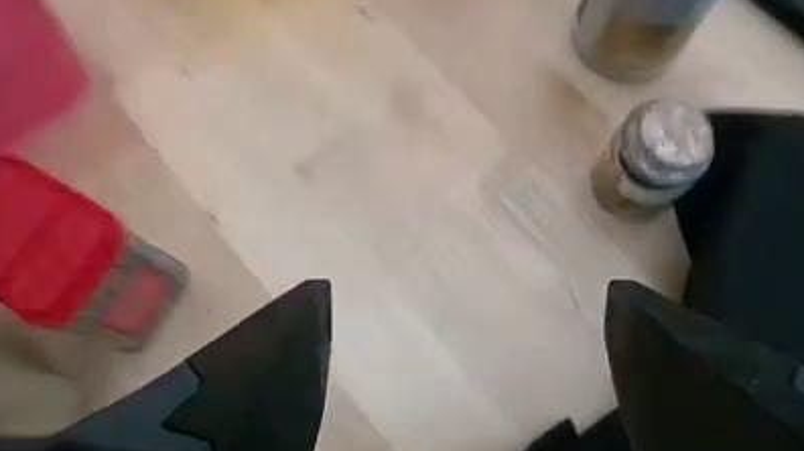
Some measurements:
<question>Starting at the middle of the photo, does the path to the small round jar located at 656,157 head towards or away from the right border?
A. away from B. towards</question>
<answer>B. towards</answer>
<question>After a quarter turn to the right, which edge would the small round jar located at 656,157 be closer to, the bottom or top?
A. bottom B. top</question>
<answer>A. bottom</answer>
